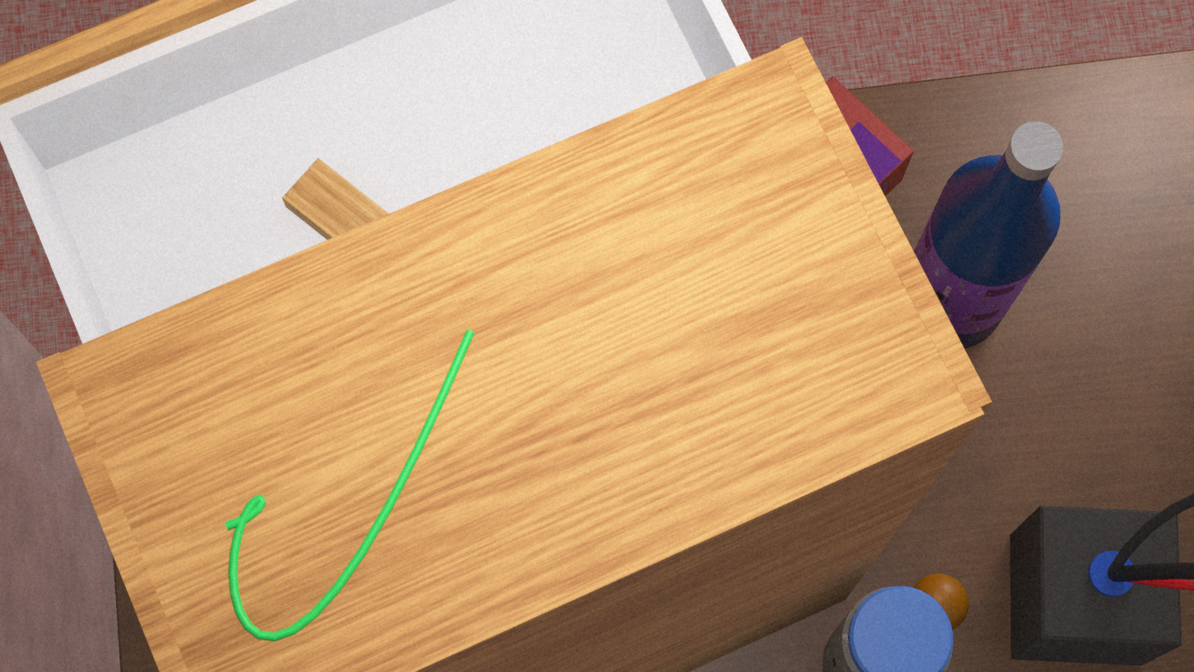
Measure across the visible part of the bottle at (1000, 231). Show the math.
Actual size ≈ 7.4 cm
Edge pixels: (942, 193), (1041, 259)
Size in pixels = √((1041 − 942)² + (259 − 193)²) = 119 px
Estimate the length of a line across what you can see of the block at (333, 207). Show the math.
Actual size ≈ 2.9 cm
Edge pixels: (316, 230), (351, 184)
Size in pixels = √((351 − 316)² + (230 − 184)²) = 58 px
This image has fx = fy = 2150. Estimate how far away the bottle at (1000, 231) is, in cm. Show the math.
Depth = focal length × actual size ÷ size in pixels = 2150 × 7.4 ÷ 119 = 133.7 cm
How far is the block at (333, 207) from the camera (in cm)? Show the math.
Depth = focal length × actual size ÷ size in pixels = 2150 × 2.9 ÷ 58 = 107.5 cm
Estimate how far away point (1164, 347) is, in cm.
151.4
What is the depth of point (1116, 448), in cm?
149.4
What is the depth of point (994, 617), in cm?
146.1
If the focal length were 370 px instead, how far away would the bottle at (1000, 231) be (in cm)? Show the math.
Depth = focal length × actual size ÷ size in pixels = 370 × 7.4 ÷ 119 = 23.0 cm
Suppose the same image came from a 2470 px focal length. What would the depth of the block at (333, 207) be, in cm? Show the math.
Depth = focal length × actual size ÷ size in pixels = 2470 × 2.9 ÷ 58 = 123.5 cm
